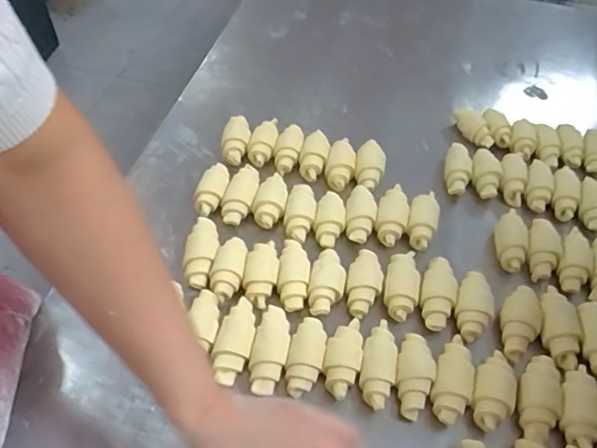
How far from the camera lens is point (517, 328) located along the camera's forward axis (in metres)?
0.504

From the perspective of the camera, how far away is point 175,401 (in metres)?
0.337

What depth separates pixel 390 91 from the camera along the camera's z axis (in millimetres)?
778

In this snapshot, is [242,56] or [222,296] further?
[242,56]

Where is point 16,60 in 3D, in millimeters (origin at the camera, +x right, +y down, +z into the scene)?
(-149, -86, 269)

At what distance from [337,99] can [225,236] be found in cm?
29.4

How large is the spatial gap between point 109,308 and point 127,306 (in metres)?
0.011

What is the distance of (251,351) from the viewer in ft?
1.565

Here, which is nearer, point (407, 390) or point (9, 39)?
point (9, 39)

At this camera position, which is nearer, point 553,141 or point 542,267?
point 542,267

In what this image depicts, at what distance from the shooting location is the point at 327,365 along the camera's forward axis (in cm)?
47.4

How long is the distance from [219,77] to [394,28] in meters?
0.307

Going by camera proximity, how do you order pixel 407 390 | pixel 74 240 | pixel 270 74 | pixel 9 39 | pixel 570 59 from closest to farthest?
pixel 9 39 → pixel 74 240 → pixel 407 390 → pixel 270 74 → pixel 570 59

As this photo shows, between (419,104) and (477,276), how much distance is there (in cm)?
31.4

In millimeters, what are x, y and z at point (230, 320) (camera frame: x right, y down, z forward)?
(-66, 94, 496)

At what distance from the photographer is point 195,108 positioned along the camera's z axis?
718 millimetres

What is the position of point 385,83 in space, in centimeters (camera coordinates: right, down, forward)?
(13.6, -22.0, 79.5)

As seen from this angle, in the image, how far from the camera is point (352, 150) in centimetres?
63.8

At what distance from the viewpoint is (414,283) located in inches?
20.92

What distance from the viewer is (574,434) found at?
0.439 metres

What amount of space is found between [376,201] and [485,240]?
0.135 metres

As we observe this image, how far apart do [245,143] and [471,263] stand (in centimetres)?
31.2

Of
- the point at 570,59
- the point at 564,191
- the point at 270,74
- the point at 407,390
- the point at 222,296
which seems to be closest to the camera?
the point at 407,390
